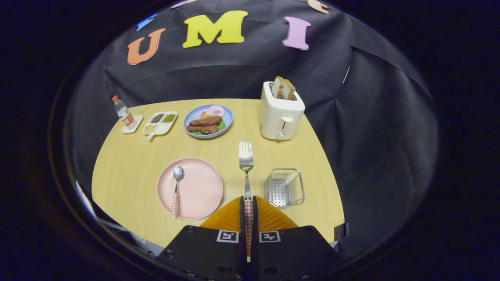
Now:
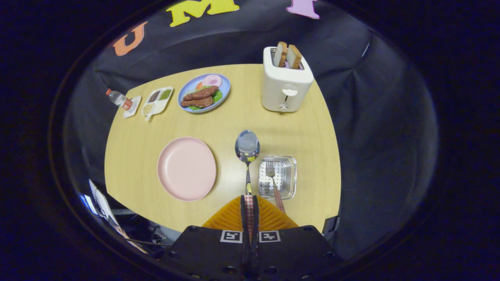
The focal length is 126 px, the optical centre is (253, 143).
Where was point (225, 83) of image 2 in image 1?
[228, 115]
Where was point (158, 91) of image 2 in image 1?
[162, 113]
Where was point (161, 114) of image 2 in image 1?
[164, 136]
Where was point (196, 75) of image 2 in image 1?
[200, 104]
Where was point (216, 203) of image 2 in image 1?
hidden
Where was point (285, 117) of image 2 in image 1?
[282, 144]
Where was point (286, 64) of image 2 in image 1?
[283, 96]
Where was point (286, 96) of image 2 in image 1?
[283, 124]
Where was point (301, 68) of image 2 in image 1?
[294, 99]
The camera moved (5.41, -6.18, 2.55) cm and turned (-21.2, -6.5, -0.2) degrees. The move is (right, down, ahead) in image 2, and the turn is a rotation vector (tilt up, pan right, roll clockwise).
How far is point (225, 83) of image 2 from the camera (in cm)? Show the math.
Same point in image 1: (228, 115)
Lens distortion: too large to triangulate
Depth by eye ≈ 41.8 cm
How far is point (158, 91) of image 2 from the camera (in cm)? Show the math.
Same point in image 1: (162, 113)
Lens distortion: too large to triangulate
Depth by eye ≈ 41.6 cm
